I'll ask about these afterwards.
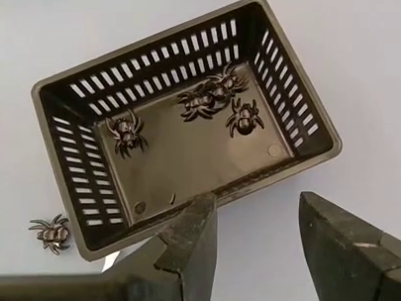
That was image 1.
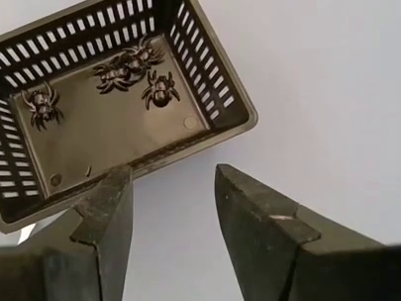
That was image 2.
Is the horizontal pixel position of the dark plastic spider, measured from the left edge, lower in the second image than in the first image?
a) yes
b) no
a)
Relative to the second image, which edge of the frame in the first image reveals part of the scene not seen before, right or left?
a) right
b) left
b)
